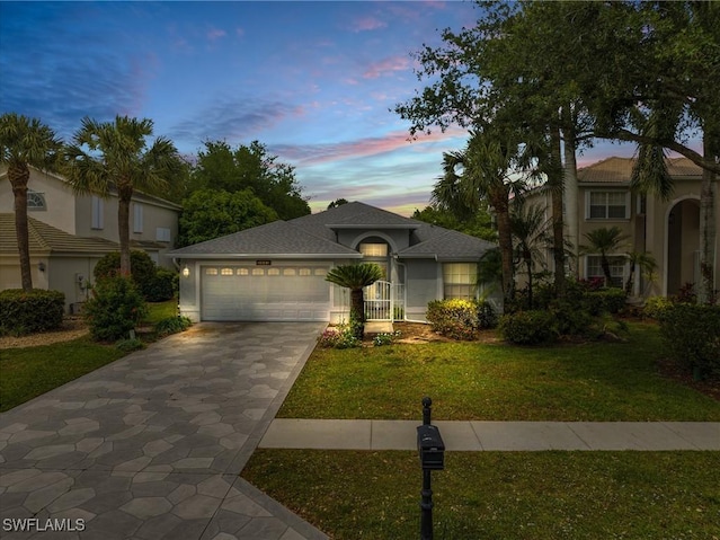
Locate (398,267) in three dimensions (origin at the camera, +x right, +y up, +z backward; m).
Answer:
(1.74, 0.11, -18.97)

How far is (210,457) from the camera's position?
222 inches

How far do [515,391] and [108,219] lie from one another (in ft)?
80.0

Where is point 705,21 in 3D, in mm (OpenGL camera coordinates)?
(5774, 4140, -6968)

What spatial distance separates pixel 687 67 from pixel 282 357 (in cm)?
1051

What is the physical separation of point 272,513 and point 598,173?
2201 cm

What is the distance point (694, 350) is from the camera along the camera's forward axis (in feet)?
29.2

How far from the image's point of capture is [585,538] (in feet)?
12.9

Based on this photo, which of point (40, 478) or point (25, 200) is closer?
point (40, 478)

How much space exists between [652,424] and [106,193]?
19.6 m

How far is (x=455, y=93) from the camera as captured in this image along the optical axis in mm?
13573

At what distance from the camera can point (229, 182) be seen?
132ft

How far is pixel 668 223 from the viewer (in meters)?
20.8

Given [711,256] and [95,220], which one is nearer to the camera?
[711,256]

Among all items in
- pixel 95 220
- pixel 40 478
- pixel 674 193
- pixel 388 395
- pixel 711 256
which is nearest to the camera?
pixel 40 478

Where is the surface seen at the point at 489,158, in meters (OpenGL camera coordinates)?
(3.88, 3.34, -12.49)

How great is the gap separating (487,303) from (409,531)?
1271 cm

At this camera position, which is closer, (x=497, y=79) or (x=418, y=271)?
(x=497, y=79)

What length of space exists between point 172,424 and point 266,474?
8.23ft

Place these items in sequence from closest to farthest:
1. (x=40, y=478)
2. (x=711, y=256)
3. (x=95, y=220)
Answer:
(x=40, y=478), (x=711, y=256), (x=95, y=220)

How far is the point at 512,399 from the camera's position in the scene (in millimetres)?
7985

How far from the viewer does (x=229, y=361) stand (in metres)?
11.0

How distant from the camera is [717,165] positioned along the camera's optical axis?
26.0ft
